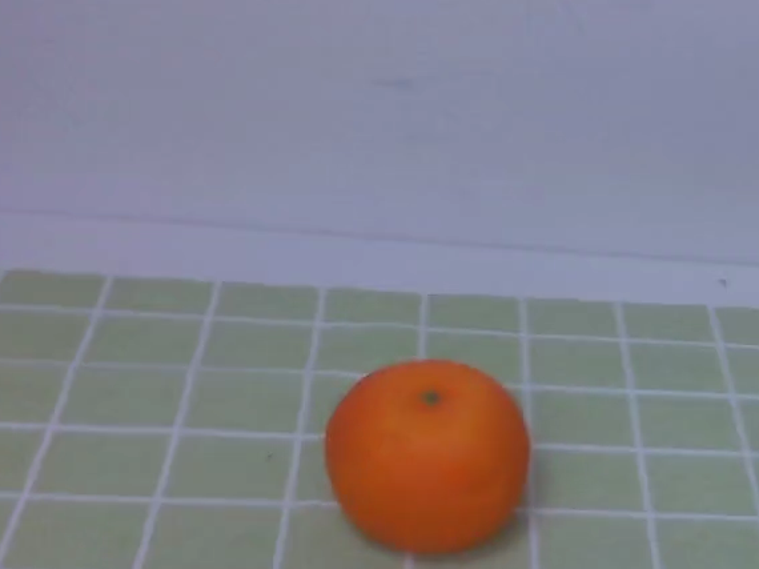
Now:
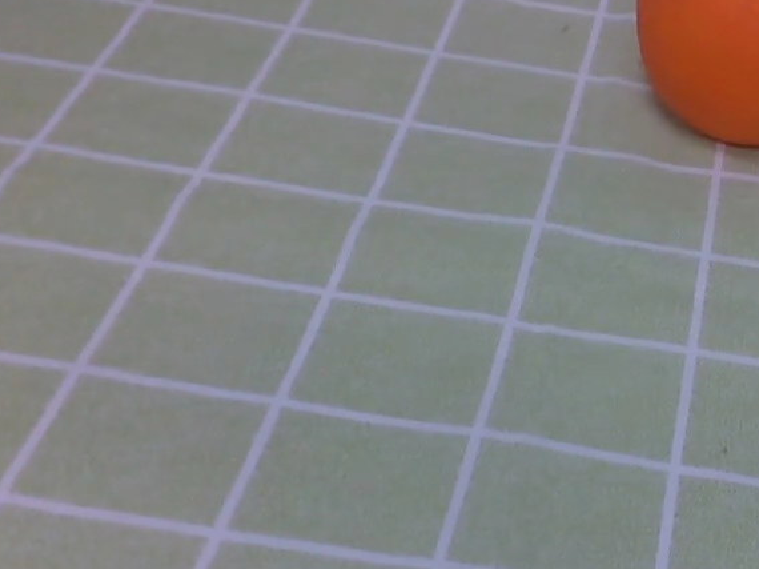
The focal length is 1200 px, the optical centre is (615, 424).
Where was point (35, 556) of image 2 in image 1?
out of view
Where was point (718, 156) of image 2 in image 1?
[407, 564]
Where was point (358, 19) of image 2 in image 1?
[86, 474]
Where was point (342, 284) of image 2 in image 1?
out of view
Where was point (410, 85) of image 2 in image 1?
[138, 537]
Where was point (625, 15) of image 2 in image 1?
[321, 433]
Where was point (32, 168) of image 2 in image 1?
out of view
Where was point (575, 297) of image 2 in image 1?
out of view
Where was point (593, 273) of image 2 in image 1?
out of view
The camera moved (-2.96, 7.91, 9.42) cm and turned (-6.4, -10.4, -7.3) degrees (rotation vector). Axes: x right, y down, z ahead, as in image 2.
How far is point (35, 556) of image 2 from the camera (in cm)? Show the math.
In image 1: out of view, so can't triangulate
Depth by eye ~ 25.4 cm
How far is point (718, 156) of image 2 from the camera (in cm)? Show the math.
In image 1: (407, 564)
Lens distortion: small
With the camera's turn undone = (407, 564) rotated by (6.4, 10.4, 7.3) degrees = (620, 415)
Parallax in y = 415 - 156 = 259 px
Pixels from centre = 415 - 424 = -9 px
Depth = (focal length * move down - pixels from centre * move ahead) / parallax = (1200 * 7.91 - (-9) * 9.42) / 259 = (9492 - (-84.78)) / 259 = 9576.78 / 259 = 37.0 cm
